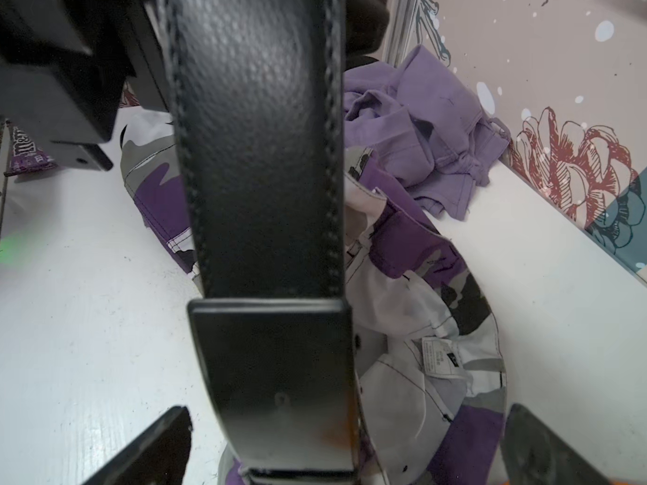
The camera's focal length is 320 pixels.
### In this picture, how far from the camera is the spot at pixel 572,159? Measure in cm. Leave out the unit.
47.9

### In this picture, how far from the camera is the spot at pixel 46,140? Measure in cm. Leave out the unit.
9.4

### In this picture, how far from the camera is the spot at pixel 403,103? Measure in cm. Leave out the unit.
46.1

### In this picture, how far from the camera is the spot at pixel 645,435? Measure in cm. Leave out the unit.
28.7

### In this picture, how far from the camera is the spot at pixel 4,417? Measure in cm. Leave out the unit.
27.9

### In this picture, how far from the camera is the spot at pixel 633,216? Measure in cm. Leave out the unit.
42.6

